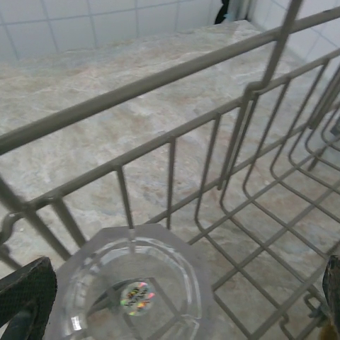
Comparing the spot at pixel [251, 35] with the spot at pixel [2, 266], the object at greater depth is the spot at pixel [251, 35].
The spot at pixel [245, 186] appears at a camera distance of 31 cm.
Of the spot at pixel [81, 228] and the spot at pixel [318, 329], the one with the larger depth is the spot at pixel [81, 228].
The range from the camera to the spot at pixel [307, 270] is 25 cm.
In camera coordinates, the spot at pixel [44, 28] has a depth of 47 cm.
